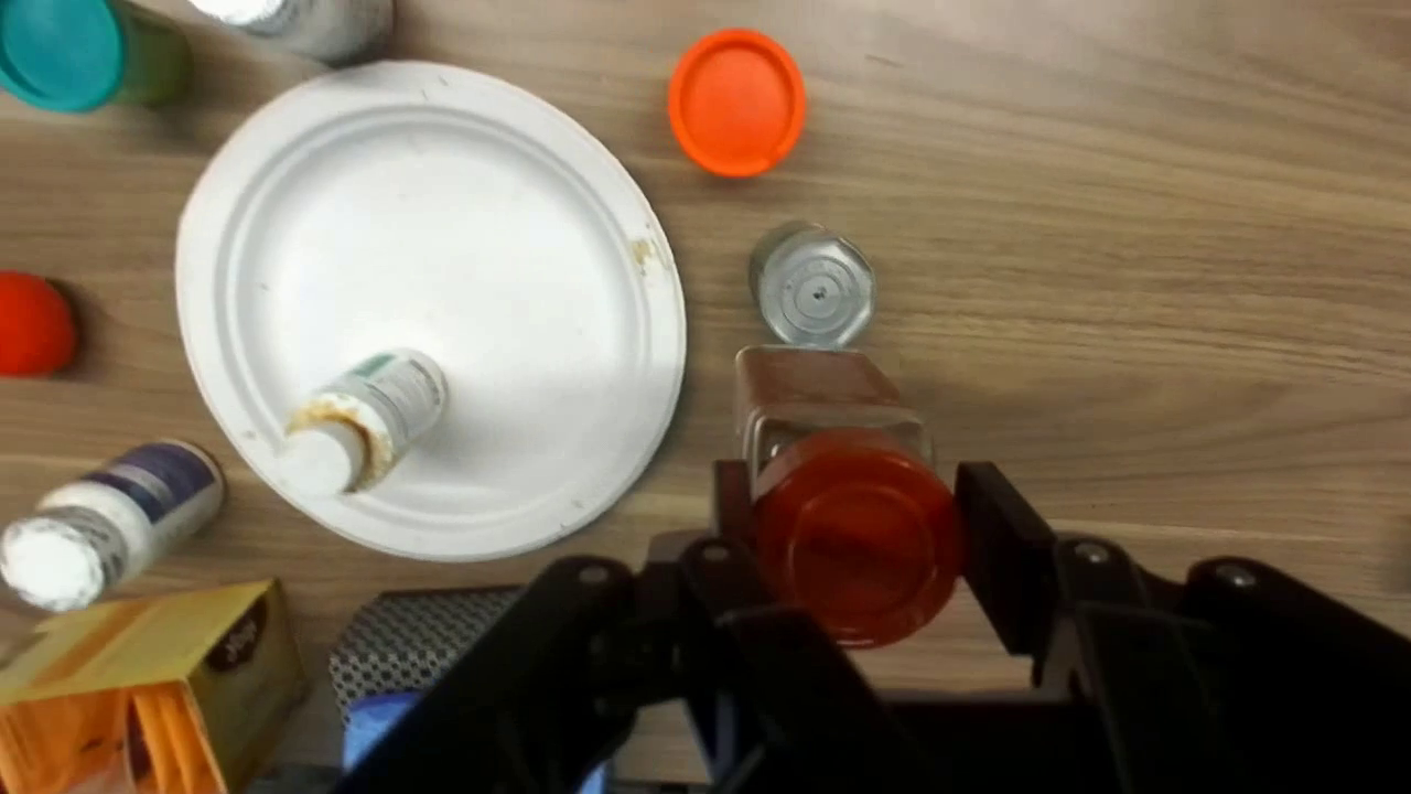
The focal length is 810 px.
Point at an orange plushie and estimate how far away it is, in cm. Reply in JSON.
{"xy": [34, 323], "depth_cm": 33.8}
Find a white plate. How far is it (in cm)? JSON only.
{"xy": [484, 218], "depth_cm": 35.8}
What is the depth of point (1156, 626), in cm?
9.9
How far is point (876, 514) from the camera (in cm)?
15.4
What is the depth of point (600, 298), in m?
0.37
